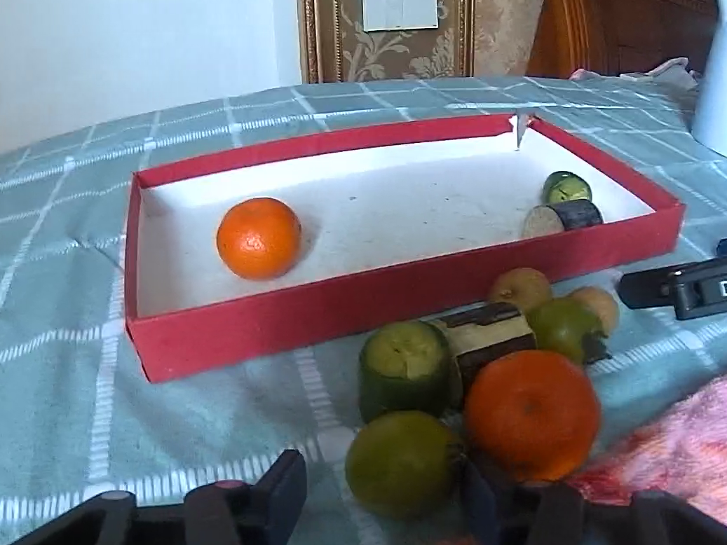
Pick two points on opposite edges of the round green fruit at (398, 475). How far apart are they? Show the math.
True span ≈ 3.3 cm
Edge pixels: (390, 518), (412, 410)
Span in pixels = sqrt((412 - 390)^2 + (518 - 410)^2) = 110 px
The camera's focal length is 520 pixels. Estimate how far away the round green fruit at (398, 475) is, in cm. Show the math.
Depth = focal length * true span / span in pixels = 520 * 3.3 / 110 = 15.6 cm
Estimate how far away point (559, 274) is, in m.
0.260
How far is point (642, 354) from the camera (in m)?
0.220
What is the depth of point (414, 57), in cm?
92.7
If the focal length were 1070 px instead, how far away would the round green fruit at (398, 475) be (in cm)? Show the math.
Depth = focal length * true span / span in pixels = 1070 * 3.3 / 110 = 32.1 cm
